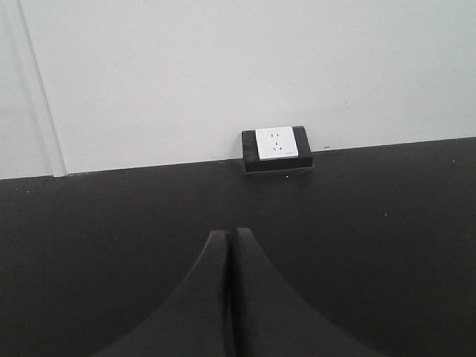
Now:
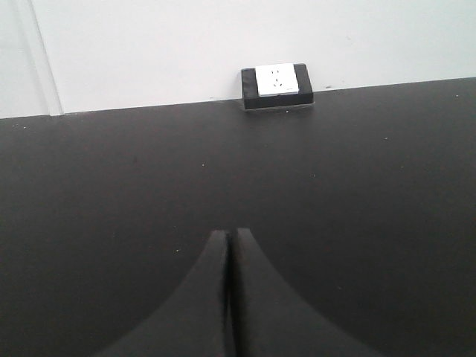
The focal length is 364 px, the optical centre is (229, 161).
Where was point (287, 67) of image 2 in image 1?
[286, 130]
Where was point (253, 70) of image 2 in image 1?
[253, 132]
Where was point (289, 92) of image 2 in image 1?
[289, 156]
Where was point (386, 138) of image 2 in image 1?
[385, 213]
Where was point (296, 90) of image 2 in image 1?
[295, 154]
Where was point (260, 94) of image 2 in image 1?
[260, 158]
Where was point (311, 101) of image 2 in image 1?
[310, 164]
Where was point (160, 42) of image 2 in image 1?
[163, 106]
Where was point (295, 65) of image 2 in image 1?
[294, 128]
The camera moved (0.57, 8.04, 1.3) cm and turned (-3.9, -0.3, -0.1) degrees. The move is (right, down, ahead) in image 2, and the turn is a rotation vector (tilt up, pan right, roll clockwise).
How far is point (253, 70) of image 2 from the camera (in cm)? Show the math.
Match in image 1: (253, 132)
Lens distortion: small
With the camera's turn undone = (253, 132) rotated by (3.9, 0.3, 0.1) degrees = (255, 107)
Parallax in y = 107 - 70 = 37 px
Pixels from centre = 107 - 161 = -54 px
Depth = (focal length * move down - pixels from centre * move ahead) / parallax = (364 * 8.04 - (-54) * 1.3) / 37 = (2926.56 - (-70.2)) / 37 = 2996.76 / 37 = 81.0 cm
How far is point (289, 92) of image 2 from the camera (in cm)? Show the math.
Match in image 1: (289, 156)
Lens distortion: small
With the camera's turn undone = (289, 156) rotated by (3.9, 0.3, 0.1) degrees = (291, 131)
Parallax in y = 131 - 92 = 39 px
Pixels from centre = 131 - 161 = -30 px
Depth = (focal length * move down - pixels from centre * move ahead) / parallax = (364 * 8.04 - (-30) * 1.3) / 39 = (2926.56 - (-39)) / 39 = 2965.56 / 39 = 76.0 cm
